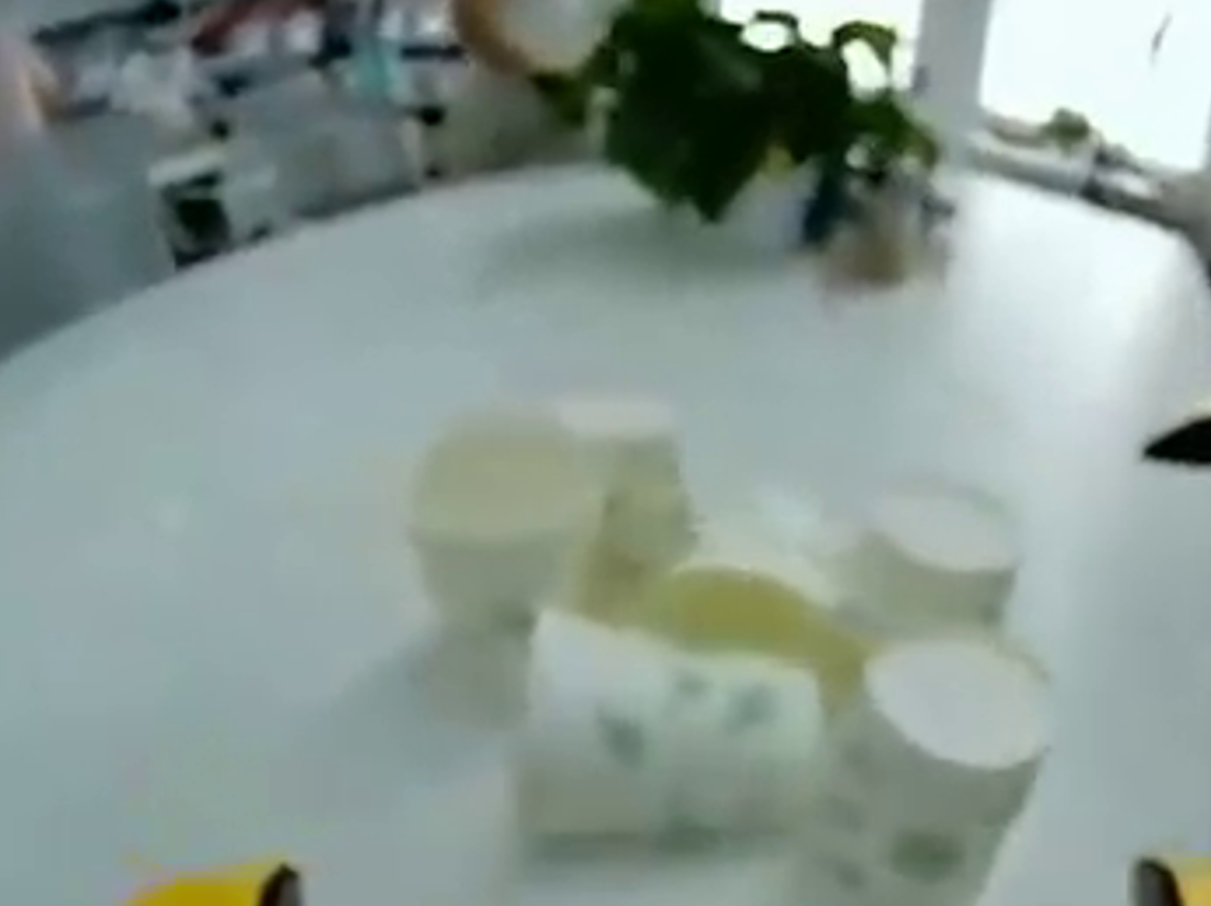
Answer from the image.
- gripper opening for the white paper cup at x=509, y=484: 6.1 cm
- the white paper cup at x=509, y=484 depth value: 24.1 cm
- the plant at x=705, y=99 z distance from camera: 57.3 cm
- Euclidean distance the plant at x=705, y=99 to the white paper cup at x=509, y=484: 51.1 cm
